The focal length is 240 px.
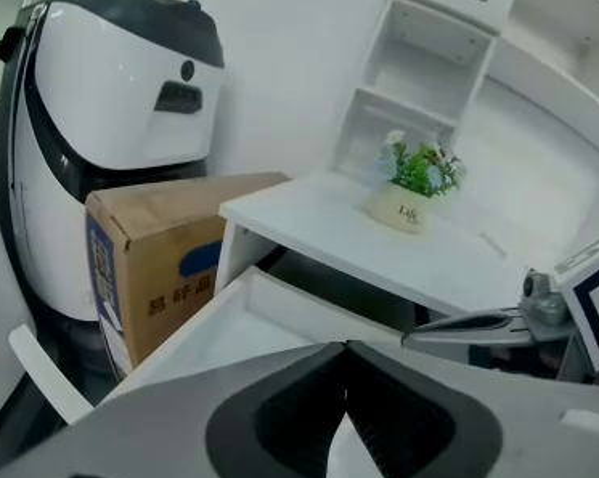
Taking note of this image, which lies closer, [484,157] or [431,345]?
[431,345]

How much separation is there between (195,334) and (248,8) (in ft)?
3.634

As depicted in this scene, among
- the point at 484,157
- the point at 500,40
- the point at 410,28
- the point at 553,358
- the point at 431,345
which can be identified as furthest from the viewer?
the point at 484,157

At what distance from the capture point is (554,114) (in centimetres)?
46.5

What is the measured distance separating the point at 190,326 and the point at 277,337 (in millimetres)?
162

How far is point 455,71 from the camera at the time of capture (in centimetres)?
56.2

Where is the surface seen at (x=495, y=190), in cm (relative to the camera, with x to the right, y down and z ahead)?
(66.2, -16.0, 64.8)

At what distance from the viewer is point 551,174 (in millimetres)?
547

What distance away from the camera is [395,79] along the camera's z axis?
647mm

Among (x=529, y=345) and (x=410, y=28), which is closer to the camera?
(x=529, y=345)

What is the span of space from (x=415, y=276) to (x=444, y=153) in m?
0.268

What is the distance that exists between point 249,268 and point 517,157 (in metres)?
0.884

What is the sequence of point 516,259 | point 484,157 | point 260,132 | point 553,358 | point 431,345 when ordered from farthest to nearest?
1. point 260,132
2. point 484,157
3. point 516,259
4. point 431,345
5. point 553,358

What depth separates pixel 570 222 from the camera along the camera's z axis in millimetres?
562

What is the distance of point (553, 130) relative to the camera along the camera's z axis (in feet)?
1.625

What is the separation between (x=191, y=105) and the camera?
0.607m

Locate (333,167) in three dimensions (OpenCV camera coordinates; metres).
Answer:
(0.097, -0.213, 0.697)

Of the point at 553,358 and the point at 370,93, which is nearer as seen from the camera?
the point at 553,358

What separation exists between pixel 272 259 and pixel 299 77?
0.653 metres

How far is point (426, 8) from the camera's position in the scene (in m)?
0.369

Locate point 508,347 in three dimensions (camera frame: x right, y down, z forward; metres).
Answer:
(0.136, 0.078, 0.120)

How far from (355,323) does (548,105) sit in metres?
0.878

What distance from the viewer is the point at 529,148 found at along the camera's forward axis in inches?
21.83
